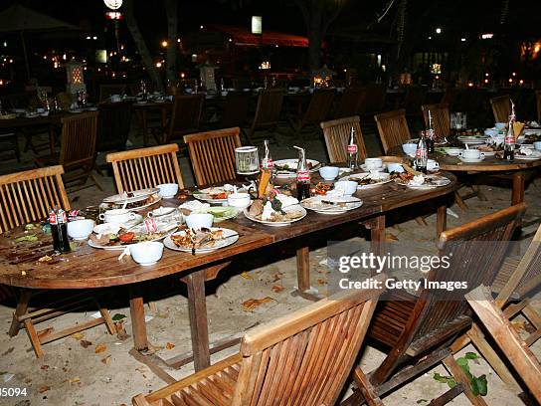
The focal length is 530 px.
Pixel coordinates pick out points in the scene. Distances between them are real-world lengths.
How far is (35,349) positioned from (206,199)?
49.1 inches

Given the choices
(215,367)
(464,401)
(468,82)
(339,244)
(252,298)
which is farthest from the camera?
(468,82)

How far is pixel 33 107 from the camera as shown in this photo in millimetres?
6938

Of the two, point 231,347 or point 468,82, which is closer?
point 231,347

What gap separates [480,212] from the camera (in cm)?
520

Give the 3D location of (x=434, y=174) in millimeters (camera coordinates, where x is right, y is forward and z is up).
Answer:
(998, 3231, 173)

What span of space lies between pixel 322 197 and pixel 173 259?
0.94 metres

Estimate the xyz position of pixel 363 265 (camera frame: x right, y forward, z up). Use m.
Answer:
(0.72, 4.09, -0.48)

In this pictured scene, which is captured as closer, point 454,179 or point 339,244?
point 454,179

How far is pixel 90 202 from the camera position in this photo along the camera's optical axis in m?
5.64

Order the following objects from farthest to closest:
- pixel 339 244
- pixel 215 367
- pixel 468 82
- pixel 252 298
pixel 468 82, pixel 339 244, pixel 252 298, pixel 215 367

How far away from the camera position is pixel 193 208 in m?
2.57

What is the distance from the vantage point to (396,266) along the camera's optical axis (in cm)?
400

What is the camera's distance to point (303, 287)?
3579 millimetres

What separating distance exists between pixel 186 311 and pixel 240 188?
3.16 ft

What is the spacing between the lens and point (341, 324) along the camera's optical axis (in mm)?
1410

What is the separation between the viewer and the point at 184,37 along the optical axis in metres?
21.2

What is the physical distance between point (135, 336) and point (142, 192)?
0.79 meters

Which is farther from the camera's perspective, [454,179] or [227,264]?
[454,179]

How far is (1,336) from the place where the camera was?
10.3ft

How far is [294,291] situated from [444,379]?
1251mm

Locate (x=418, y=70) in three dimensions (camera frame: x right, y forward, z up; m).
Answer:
(5.75, 20.60, 5.16)

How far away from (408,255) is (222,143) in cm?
171
